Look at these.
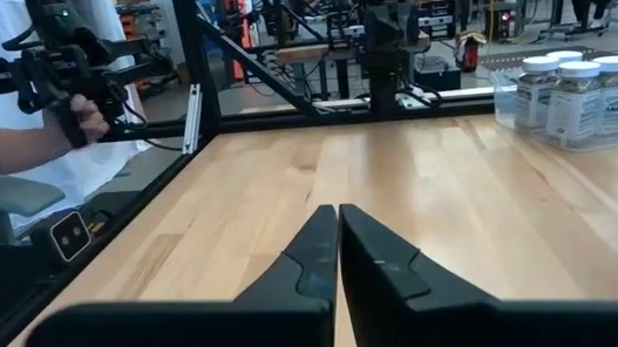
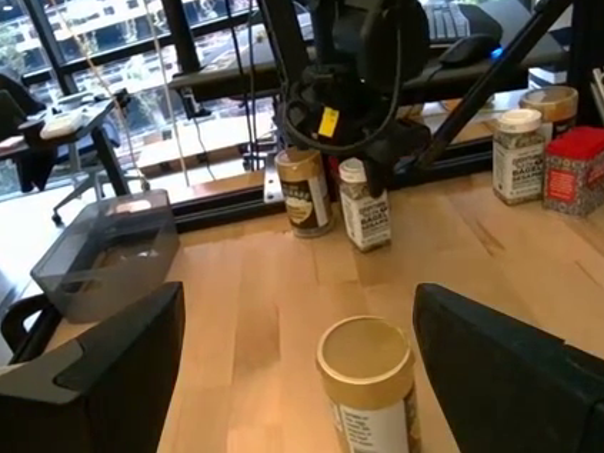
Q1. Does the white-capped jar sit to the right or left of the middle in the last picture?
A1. right

